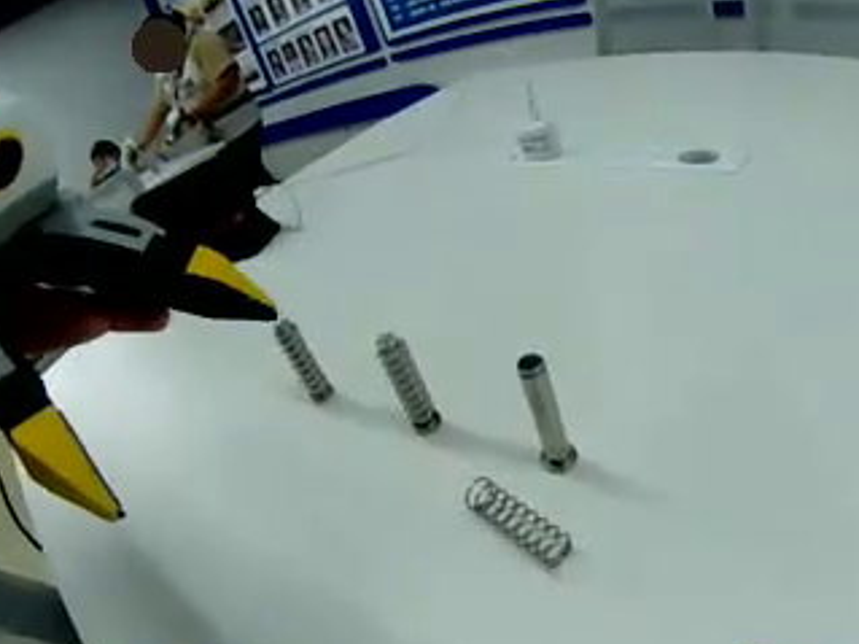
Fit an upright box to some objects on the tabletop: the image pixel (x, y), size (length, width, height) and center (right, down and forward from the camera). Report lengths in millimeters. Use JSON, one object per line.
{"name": "metal cylindrical pin", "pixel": [558, 454], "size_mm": [13, 12, 56], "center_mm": [50, 39, 231]}

